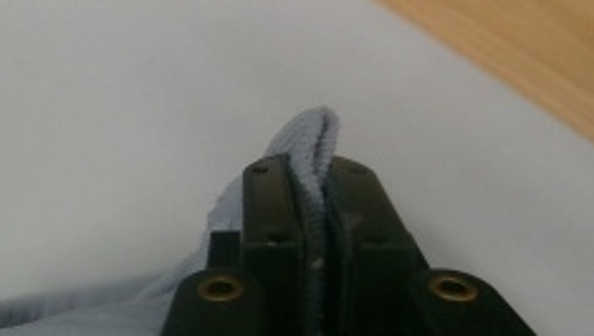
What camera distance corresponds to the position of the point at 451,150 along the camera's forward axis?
0.621 feet

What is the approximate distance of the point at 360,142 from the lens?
188mm

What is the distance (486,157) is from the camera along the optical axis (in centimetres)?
18.9

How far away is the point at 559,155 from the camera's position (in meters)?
0.191

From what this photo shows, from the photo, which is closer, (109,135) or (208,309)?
(208,309)

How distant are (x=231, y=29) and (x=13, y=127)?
0.087 metres

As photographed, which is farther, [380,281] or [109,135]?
[109,135]

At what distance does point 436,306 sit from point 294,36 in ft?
0.514

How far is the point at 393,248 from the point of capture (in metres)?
0.079

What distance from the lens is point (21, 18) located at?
0.680 feet

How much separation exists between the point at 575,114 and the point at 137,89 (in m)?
0.168

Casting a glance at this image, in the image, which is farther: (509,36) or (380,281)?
(509,36)

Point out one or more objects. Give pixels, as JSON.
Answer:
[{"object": "blue knit", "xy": [312, 132]}]

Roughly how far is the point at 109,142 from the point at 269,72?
0.062 meters

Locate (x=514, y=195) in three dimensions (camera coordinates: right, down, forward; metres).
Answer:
(0.069, 0.009, 0.183)

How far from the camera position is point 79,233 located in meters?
0.166

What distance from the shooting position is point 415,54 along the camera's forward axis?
209mm

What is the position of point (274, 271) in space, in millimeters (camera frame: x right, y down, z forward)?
(-3, 15, 79)
